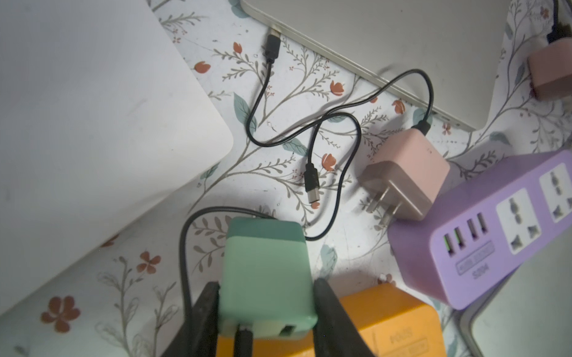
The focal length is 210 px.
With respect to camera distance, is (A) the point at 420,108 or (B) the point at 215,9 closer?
(B) the point at 215,9

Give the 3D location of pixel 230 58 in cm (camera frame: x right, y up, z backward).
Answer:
(-3.6, 7.2, -12.7)

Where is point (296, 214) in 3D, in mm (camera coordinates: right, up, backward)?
(6, -22, -134)

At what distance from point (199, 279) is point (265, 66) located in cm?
13.0

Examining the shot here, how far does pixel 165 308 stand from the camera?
107mm

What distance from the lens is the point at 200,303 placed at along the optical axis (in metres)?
0.078

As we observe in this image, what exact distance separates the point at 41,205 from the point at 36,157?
2.0cm

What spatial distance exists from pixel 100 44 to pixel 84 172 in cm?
5.9

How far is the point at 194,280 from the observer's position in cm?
11.4

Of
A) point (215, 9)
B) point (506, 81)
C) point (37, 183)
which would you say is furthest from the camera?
point (506, 81)

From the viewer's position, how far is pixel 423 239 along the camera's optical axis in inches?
5.23

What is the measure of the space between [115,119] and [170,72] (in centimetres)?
3.5

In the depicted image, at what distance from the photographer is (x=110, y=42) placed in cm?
9.4

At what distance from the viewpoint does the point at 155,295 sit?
4.18 inches

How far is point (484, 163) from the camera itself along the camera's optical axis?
0.185 m

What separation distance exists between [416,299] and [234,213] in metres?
0.120

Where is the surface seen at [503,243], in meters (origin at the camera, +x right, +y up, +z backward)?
(0.140, -0.039, -0.146)

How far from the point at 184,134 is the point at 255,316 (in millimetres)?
85

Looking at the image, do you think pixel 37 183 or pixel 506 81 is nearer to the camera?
pixel 37 183

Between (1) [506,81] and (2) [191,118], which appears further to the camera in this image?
(1) [506,81]

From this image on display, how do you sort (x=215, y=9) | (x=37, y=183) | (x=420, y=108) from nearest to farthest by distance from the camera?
(x=37, y=183) < (x=215, y=9) < (x=420, y=108)

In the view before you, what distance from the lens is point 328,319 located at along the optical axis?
0.074m

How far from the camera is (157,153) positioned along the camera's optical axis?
9.7cm
